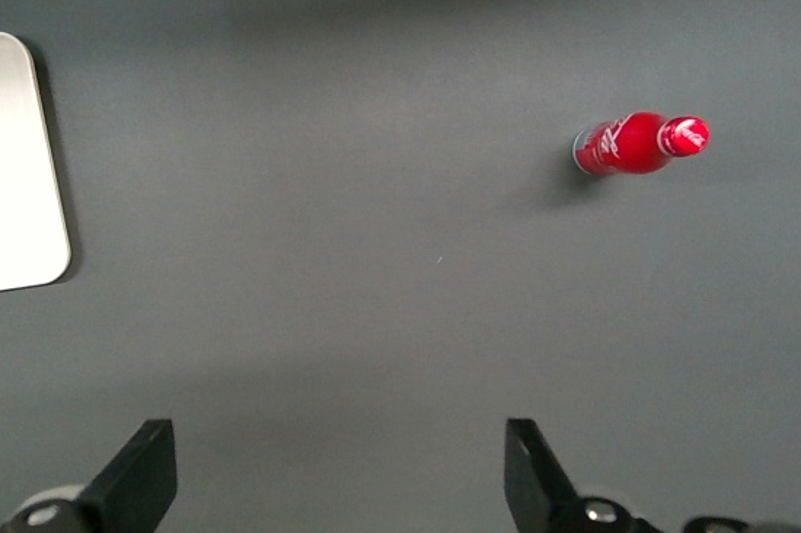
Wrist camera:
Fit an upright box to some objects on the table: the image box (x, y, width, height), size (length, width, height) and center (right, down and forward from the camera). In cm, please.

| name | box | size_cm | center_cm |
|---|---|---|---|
| red bottle | [572, 112, 139, 63] | [4.6, 3.9, 18.6] | [19.2, -10.3, 48.9] |

